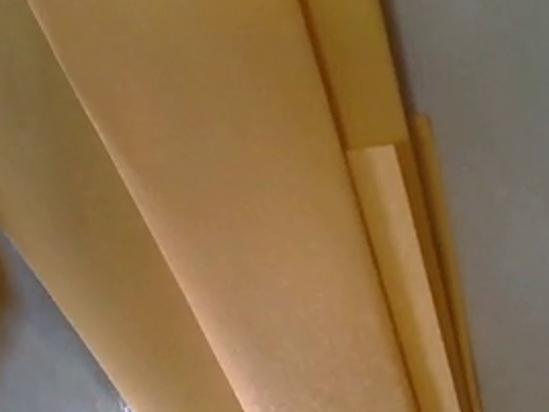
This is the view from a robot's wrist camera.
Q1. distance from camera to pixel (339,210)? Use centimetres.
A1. 6.7 cm

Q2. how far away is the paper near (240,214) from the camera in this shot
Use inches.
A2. 3.1 in

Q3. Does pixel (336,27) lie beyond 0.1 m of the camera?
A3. no

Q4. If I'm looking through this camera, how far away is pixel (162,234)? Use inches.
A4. 3.6 in

